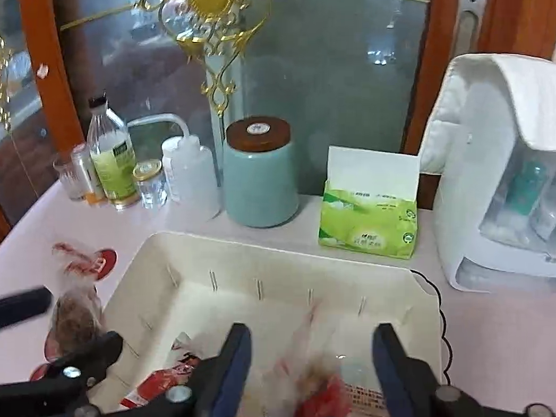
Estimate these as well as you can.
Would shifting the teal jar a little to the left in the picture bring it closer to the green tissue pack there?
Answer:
no
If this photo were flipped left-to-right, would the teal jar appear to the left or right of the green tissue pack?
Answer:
right
